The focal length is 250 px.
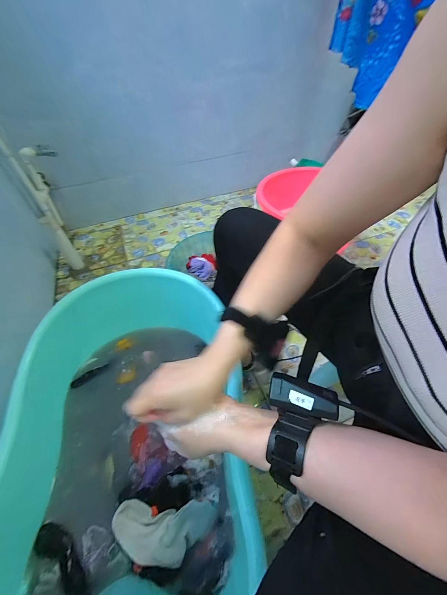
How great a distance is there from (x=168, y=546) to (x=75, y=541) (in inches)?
7.17

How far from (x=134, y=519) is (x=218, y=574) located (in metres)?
0.174

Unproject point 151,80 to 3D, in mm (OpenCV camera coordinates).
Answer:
(-263, -797, 905)

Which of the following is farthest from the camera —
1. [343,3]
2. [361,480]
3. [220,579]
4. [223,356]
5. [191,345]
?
[343,3]

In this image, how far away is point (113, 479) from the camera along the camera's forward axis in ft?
1.733

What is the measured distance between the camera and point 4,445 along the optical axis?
1.726ft

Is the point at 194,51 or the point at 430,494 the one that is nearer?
the point at 430,494

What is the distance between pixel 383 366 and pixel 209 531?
1.470 ft

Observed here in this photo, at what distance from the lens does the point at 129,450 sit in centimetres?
55.1

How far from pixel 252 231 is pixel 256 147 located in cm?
93.9

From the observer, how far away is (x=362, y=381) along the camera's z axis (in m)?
0.311

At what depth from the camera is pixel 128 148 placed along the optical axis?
107.3 cm

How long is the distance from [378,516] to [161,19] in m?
1.175

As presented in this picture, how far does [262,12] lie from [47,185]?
1065 millimetres

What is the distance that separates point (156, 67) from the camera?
2.890 feet

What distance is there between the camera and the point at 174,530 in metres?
0.433

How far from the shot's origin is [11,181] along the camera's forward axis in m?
0.873

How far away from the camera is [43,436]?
577 mm

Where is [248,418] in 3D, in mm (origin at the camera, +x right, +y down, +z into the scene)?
(28, 137, 278)

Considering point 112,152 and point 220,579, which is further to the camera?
point 112,152

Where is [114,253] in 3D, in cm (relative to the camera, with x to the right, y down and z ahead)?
(-47.8, -19.1, 108.2)

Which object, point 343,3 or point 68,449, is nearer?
point 68,449

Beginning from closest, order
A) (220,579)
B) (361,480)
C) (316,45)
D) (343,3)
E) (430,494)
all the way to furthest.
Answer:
1. (430,494)
2. (361,480)
3. (220,579)
4. (343,3)
5. (316,45)
